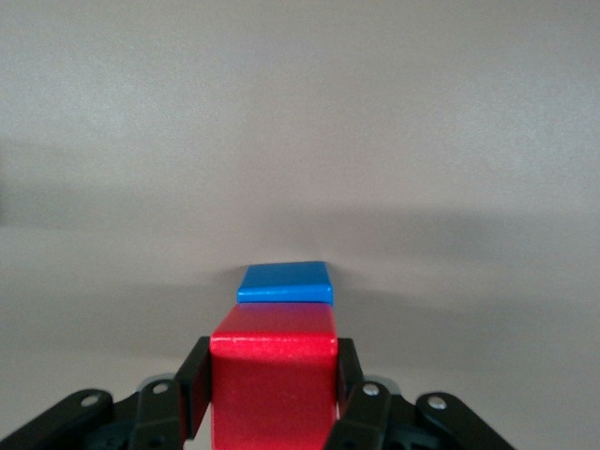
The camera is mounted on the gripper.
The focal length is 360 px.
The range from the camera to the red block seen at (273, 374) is 14 centimeters.
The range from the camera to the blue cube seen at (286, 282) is 20 centimeters.
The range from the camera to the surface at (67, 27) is 21 centimeters.
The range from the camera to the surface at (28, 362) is 24 centimeters.
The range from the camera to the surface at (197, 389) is 13 centimeters.
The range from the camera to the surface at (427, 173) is 23 centimeters.
